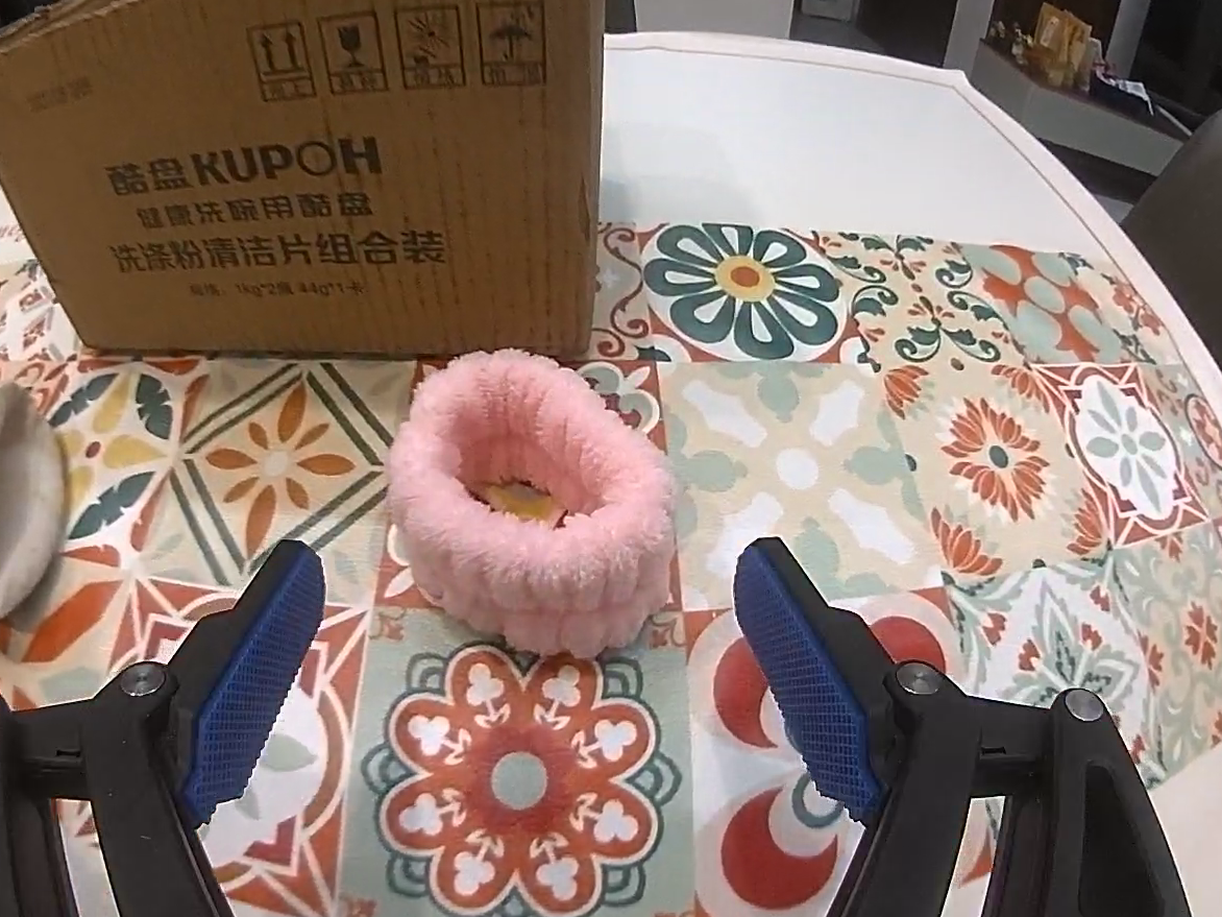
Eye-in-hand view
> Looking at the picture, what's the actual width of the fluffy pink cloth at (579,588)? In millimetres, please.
approximately 74 millimetres
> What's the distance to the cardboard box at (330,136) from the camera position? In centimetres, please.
approximately 17.0 centimetres
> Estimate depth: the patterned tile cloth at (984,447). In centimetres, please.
approximately 20.3 centimetres
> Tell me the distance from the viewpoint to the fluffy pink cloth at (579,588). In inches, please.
approximately 5.4 inches
